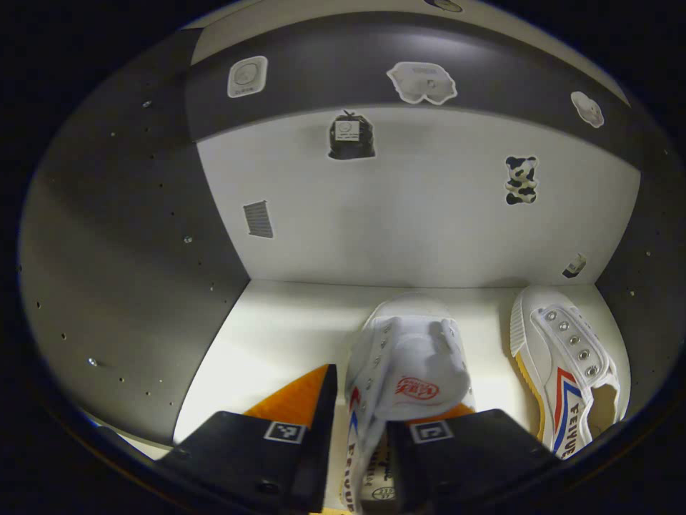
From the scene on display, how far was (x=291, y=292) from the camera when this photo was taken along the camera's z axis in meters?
0.264

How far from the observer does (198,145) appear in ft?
0.550

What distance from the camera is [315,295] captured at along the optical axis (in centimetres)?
25.8

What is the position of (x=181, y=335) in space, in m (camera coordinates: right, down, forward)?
(-0.154, 0.082, 0.163)

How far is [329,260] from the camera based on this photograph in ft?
0.793

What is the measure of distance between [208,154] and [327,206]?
0.138 meters

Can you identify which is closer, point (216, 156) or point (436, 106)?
point (436, 106)

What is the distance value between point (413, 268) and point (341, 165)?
135mm

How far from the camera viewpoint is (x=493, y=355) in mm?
158

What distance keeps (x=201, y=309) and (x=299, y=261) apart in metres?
0.124

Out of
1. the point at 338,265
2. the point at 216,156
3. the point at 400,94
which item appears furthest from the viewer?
the point at 338,265

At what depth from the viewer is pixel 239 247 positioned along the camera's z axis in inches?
9.98

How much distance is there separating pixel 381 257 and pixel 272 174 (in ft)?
0.452

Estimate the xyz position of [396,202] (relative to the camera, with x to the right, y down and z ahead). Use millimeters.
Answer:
(44, -53, 182)

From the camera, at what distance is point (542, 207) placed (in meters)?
0.145

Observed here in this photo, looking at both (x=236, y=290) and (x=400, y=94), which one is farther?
(x=236, y=290)

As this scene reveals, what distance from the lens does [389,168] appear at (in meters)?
0.163
